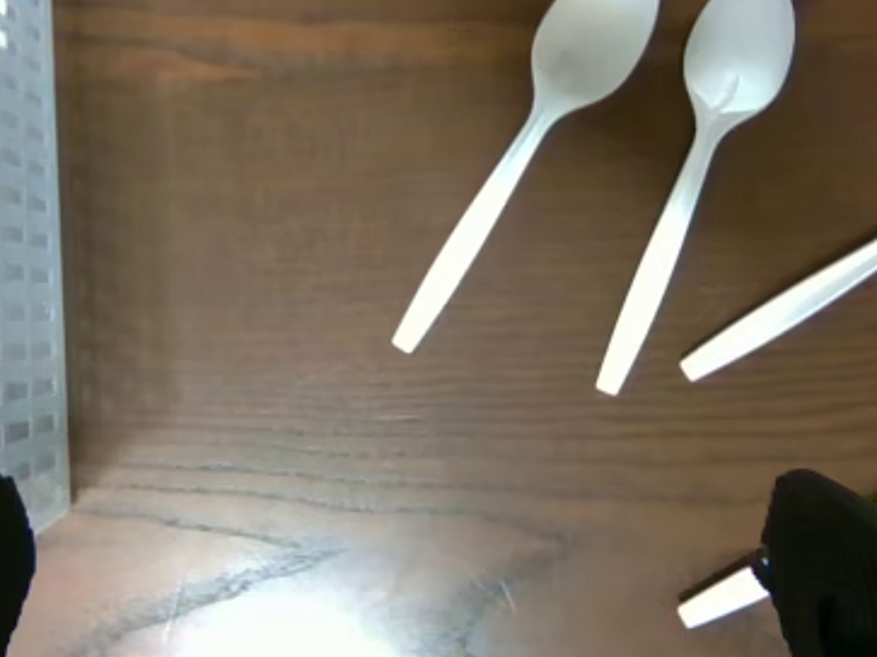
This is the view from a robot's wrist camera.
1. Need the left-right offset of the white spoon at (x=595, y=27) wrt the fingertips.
right 3.0 inches
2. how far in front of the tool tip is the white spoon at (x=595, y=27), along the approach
8.7 inches
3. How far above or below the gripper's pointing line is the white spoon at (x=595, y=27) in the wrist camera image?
up 1.0 inches
